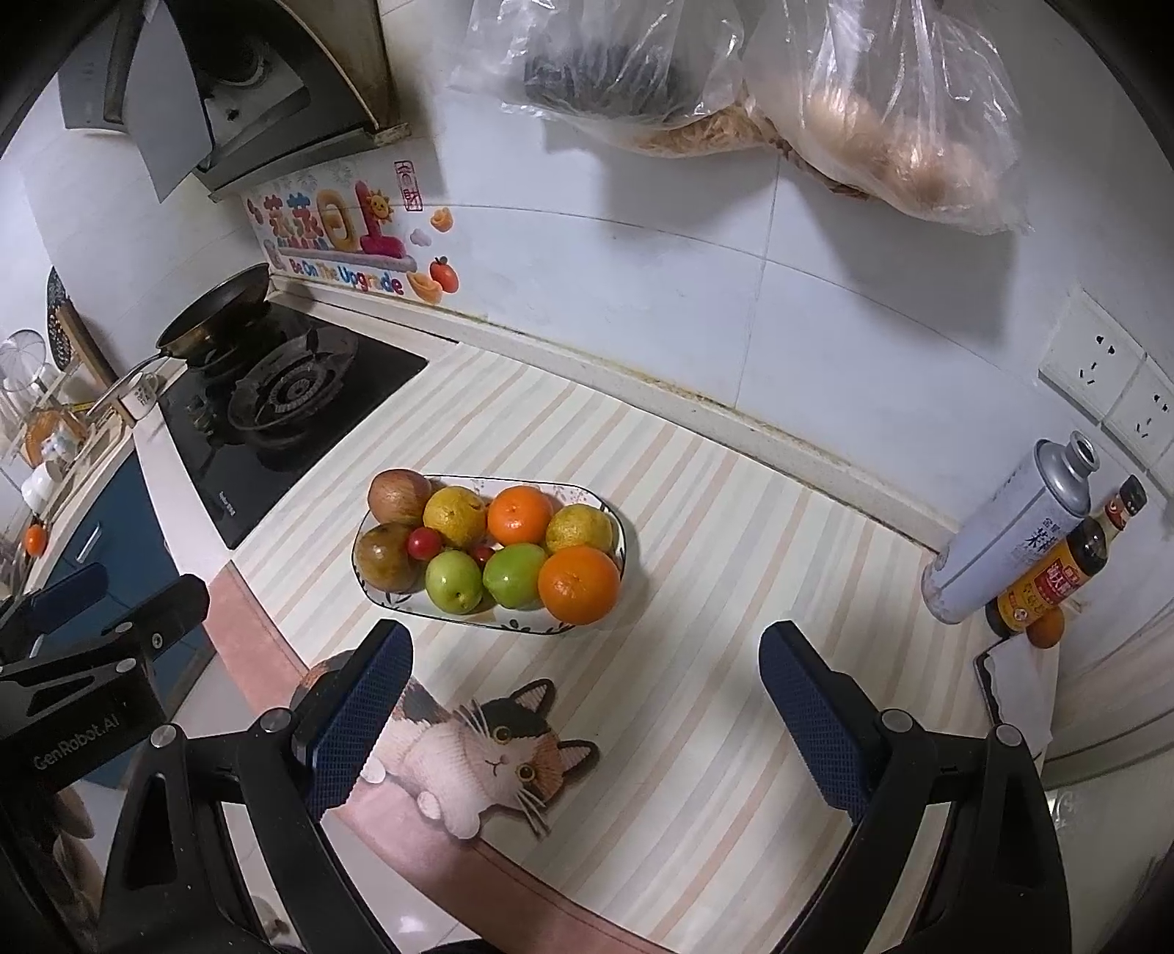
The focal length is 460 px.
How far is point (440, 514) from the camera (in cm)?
39.6
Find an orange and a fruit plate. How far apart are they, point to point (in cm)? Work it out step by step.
Orange: at (580, 577), depth ≈ 33.9 cm
Fruit plate: at (536, 621), depth ≈ 38.2 cm
Difference in the image plane ≈ 6.0 cm
Depth difference = 38.2 - 33.9 = 4.3 cm
Distance = sqrt(difference in the image plane^2 + depth difference^2) = sqrt(6.0^2 + 4.3^2) = 7.4 cm
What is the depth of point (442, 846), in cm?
28.1
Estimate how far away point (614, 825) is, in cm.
29.3
